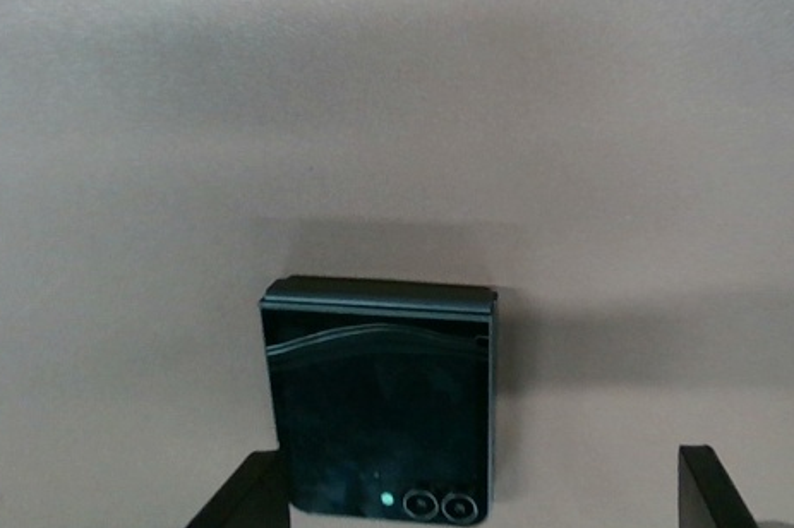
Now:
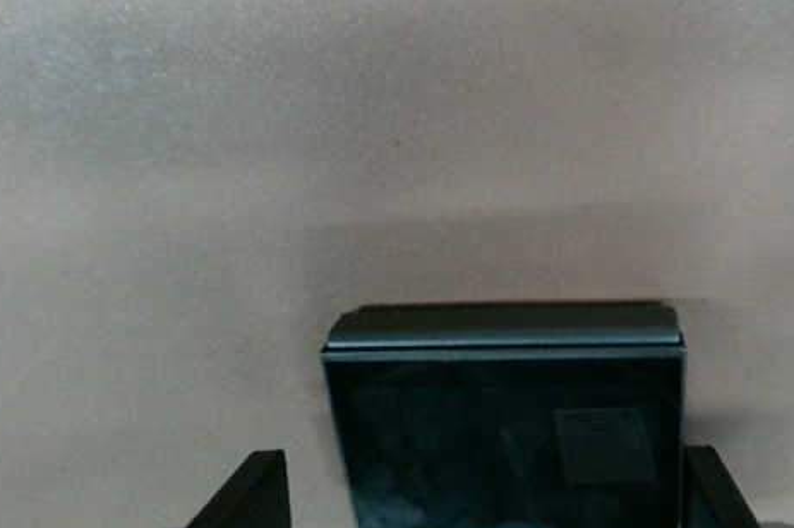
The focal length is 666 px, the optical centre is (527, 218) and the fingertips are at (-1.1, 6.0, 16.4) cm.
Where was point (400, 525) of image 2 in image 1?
[304, 425]
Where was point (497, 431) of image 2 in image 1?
[372, 363]
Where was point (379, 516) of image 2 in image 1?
[290, 418]
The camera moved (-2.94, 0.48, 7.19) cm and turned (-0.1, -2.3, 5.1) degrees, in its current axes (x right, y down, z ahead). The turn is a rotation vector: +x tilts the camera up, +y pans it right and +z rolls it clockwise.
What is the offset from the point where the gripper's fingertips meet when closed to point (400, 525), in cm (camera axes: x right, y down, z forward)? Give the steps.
Match in image 1: (304, 425)
Lens distortion: small
With the camera's turn undone = (304, 425) rotated by (0.1, 2.3, -5.1) degrees = (352, 439)
Parallax in y = 439 - 525 = -86 px
Pixels from centre = 439 - 218 = 221 px
Depth = (focal length * move down - pixels from centre * move ahead) / parallax = (666 * 0.48 - 221 * 7.19) / (-86) = (319.68 - 1588.99) / (-86) = -1269.31 / (-86) = 14.8 cm
Right of the camera = (x - centre x) * depth / focal length = (400 - 527) * 14.8 / 666 = -2.8 cm
Down from the camera = (y - centre y) * depth / focal length = (525 - 218) * 14.8 / 666 = 6.8 cm
Offset = (right, down, depth) - fingertips = (-2.8, 6.8, 14.8) - (-1.1, 6.0, 16.4) = (-1.7, 0.8, -1.6) cm
Would closing now pinch that exact spot? yes
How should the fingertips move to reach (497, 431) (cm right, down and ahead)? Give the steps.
Match in image 1: (372, 363)
Lens distortion: small
With the camera's turn undone = (372, 363) rotated by (0.1, 2.3, -5.1) degrees = (413, 373)
Parallax in x = 413 - 497 = -84 px
Pixels from centre = 413 - 527 = -114 px
Depth = (focal length * move right - pixels from centre * move ahead) / parallax = (666 * (-2.94) - (-114) * 7.19) / (-84) = (-1958.04 - (-819.66)) / (-84) = -1138.38 / (-84) = 13.6 cm
Right of the camera = (x - centre x) * depth / focal length = (497 - 527) * 13.6 / 666 = -0.6 cm
Down from the camera = (y - centre y) * depth / focal length = (431 - 218) * 13.6 / 666 = 4.3 cm
Offset = (right, down, depth) - fingertips = (-0.6, 4.3, 13.6) - (-1.1, 6.0, 16.4) = (0.5, -1.7, -2.8) cm
Would closing now pinch that exact spot? no
